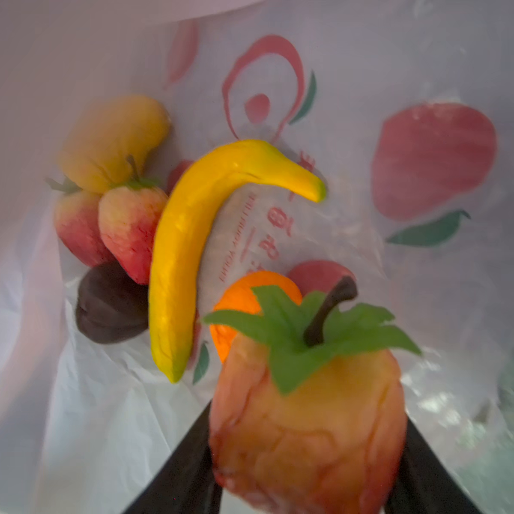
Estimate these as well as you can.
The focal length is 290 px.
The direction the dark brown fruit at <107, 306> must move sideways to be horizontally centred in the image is right.
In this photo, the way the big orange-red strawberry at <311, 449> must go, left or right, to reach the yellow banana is left.
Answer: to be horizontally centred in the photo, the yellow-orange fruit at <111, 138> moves right.
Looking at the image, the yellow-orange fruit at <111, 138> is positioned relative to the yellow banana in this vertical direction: up.
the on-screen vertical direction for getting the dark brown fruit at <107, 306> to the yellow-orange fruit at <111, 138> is up
